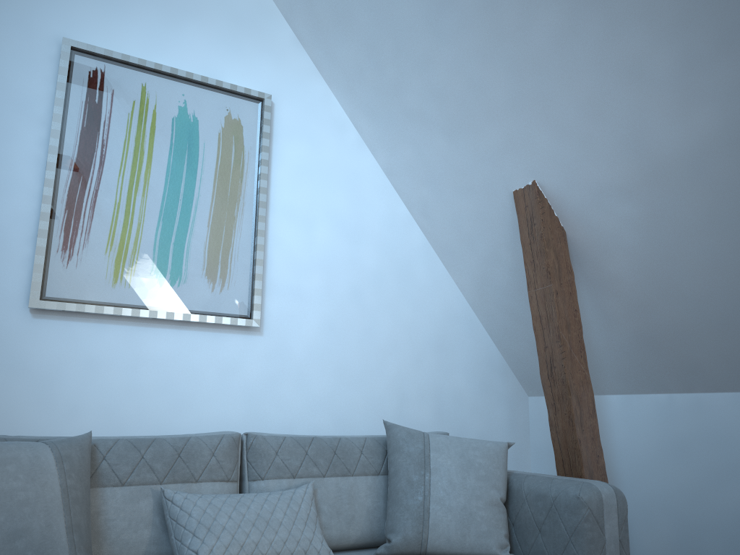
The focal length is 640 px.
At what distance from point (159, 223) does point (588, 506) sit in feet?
6.81

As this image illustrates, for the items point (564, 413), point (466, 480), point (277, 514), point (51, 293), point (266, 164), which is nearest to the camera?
point (277, 514)

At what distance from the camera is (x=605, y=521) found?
2.19 m

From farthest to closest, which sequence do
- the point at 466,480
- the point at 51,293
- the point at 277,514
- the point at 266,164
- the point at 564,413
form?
the point at 266,164
the point at 564,413
the point at 51,293
the point at 466,480
the point at 277,514

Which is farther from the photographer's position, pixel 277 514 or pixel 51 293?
pixel 51 293

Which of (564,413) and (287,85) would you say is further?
(287,85)

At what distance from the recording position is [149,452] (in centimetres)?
210

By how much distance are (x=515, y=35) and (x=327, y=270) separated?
1429mm

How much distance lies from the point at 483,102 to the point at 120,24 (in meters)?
1.70

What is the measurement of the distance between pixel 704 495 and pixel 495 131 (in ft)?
6.13

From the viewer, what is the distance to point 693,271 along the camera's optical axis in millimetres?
2585

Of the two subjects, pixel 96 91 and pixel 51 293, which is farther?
pixel 96 91

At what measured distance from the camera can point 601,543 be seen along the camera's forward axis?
2164 millimetres

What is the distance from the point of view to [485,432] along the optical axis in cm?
363

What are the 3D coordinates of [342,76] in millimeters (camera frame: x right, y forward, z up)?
(-142, 3357, 1054)

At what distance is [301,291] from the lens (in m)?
3.19

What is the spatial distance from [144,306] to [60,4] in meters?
1.39

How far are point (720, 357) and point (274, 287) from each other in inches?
79.4

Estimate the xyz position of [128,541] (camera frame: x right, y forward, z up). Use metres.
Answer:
(-0.73, 1.95, -0.80)

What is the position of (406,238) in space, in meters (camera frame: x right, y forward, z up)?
(0.20, 3.58, 0.22)

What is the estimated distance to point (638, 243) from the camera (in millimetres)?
2690

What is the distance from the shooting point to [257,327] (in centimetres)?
304

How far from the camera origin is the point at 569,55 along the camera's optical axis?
7.96 ft
